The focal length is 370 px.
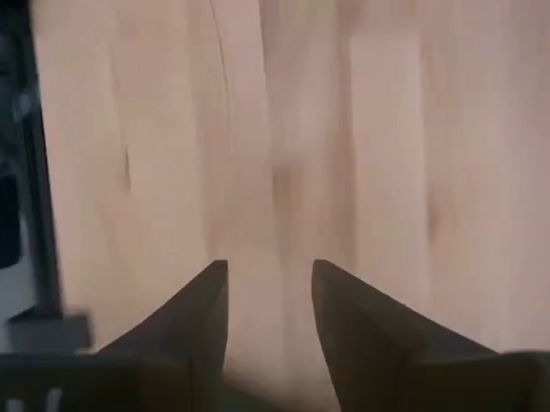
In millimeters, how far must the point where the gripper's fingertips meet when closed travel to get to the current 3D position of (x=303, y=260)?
132

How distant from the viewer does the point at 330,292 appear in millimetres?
91

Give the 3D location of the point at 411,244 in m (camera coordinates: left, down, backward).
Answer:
(-0.084, 0.024, -0.239)

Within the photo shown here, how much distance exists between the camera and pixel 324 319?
9.6cm

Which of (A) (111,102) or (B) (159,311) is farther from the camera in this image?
(A) (111,102)

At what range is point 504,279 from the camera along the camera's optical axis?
24.0 centimetres

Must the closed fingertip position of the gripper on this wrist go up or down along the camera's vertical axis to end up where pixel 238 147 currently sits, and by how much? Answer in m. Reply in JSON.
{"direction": "up", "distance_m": 0.057}

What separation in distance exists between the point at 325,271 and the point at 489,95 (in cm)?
19.5

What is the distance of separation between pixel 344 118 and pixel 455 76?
0.069 meters

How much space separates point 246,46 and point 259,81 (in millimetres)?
24

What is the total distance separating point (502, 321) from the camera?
9.48 inches

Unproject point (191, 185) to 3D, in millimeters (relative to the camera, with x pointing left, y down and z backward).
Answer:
(54, -13, -237)

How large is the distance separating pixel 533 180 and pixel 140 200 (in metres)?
0.243

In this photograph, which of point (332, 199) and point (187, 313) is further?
point (332, 199)

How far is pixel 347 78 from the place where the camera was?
233 millimetres

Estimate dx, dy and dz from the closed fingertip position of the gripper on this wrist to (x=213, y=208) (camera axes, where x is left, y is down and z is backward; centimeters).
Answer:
(4.0, -1.7, -12.8)

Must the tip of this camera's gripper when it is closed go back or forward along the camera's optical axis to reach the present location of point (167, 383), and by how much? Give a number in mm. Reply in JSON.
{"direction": "back", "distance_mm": 66}

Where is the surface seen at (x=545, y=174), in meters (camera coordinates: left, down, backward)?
(-0.161, -0.019, -0.236)

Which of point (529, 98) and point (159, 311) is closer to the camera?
point (159, 311)

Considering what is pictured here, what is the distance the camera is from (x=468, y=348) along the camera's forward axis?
0.064 metres

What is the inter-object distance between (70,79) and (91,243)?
4.31 inches

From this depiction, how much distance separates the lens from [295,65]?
23.3cm

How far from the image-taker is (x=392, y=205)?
0.779 ft

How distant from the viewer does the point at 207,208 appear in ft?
0.779

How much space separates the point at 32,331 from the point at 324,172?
0.729ft
